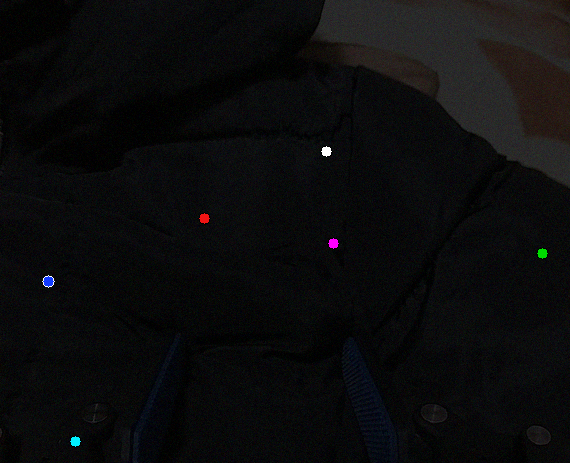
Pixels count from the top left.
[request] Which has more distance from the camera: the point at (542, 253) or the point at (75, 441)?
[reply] the point at (542, 253)
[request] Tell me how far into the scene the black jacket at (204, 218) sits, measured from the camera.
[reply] approx. 116mm
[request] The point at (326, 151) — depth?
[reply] approx. 122mm
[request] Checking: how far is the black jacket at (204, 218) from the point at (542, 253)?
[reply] approx. 114mm
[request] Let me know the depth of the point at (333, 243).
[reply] approx. 112mm
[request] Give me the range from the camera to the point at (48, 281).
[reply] approx. 116mm
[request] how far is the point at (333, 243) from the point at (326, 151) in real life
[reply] approx. 32mm
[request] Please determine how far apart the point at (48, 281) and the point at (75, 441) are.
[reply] approx. 77mm
